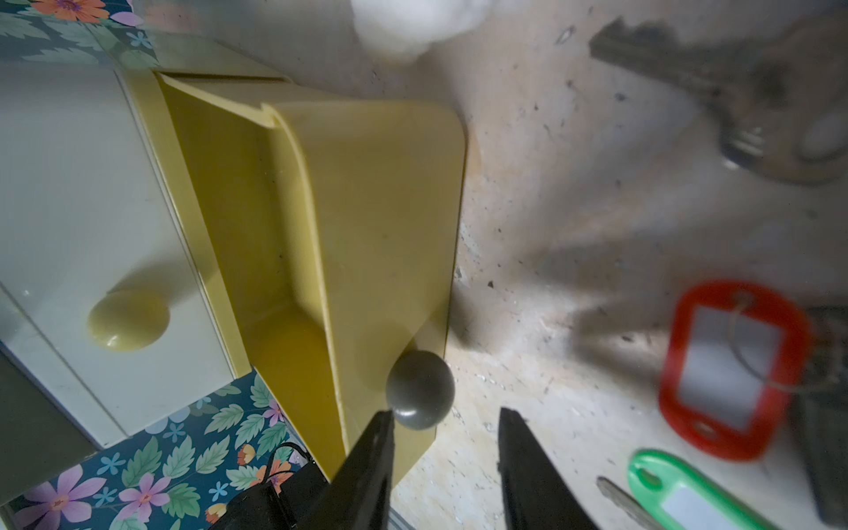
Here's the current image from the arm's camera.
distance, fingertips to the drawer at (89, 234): 172 mm
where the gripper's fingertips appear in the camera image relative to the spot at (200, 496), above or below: above
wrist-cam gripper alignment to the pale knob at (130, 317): 149 mm to the left / 0 mm up
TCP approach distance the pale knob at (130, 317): 53 mm
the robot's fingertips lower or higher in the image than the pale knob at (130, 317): lower
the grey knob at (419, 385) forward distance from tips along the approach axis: 17 mm
